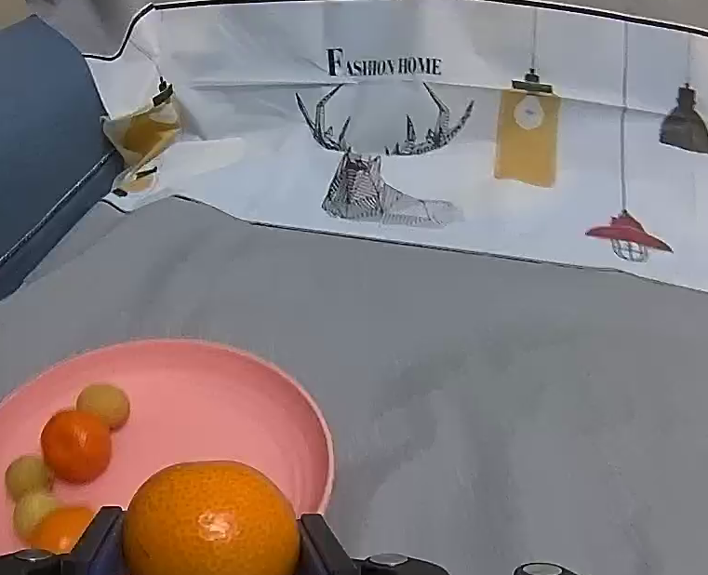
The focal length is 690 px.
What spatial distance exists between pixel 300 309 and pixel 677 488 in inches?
11.20

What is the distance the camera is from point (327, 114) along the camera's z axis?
709mm

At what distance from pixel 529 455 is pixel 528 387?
61mm

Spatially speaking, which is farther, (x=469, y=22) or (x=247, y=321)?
(x=469, y=22)

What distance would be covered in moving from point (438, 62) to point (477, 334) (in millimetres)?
306

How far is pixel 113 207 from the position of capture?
622mm

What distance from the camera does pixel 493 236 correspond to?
1.922 ft

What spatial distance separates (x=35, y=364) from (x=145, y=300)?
0.102 meters

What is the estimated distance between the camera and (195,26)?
674 mm

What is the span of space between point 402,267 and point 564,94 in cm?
27.4

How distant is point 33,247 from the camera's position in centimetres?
53.8

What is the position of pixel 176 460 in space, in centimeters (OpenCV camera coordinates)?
(-9.7, 9.5, 36.6)

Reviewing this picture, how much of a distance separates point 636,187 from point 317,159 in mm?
316

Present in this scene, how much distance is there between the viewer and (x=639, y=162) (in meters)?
0.651

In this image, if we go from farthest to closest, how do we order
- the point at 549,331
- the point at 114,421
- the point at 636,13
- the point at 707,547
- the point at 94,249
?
the point at 636,13 > the point at 94,249 > the point at 549,331 > the point at 114,421 > the point at 707,547

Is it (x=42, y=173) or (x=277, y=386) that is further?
(x=42, y=173)

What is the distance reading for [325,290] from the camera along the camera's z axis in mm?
519

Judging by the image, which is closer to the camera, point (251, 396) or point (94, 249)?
point (251, 396)

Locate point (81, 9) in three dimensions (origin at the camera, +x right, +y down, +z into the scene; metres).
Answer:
(-0.276, -0.305, 0.664)

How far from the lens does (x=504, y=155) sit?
673 millimetres

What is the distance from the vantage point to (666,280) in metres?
0.541

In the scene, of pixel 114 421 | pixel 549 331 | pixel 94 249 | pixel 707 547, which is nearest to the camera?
pixel 707 547

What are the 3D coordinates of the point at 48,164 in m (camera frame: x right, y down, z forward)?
(-0.258, -0.112, 0.555)
